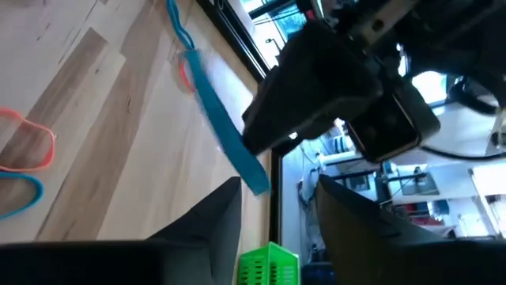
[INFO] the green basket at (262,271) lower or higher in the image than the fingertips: lower
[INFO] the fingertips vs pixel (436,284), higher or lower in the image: higher
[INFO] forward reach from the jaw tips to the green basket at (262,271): 0.171m
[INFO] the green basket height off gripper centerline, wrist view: down 0.235m
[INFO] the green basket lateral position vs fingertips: left 0.005m
